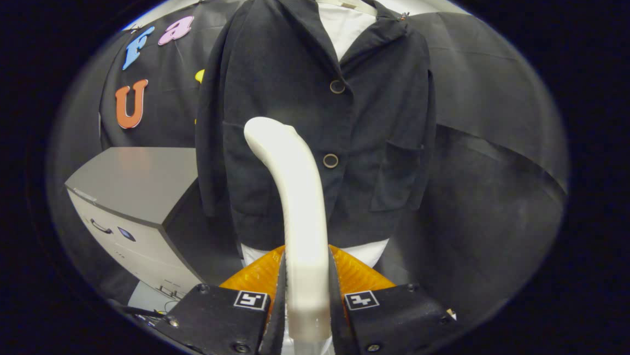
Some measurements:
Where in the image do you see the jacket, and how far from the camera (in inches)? (306,114), 8.5 inches
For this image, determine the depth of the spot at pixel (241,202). Estimated at 10.0 inches.
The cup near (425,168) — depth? This photo doesn't show any cup.
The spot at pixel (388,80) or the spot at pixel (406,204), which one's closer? The spot at pixel (388,80).
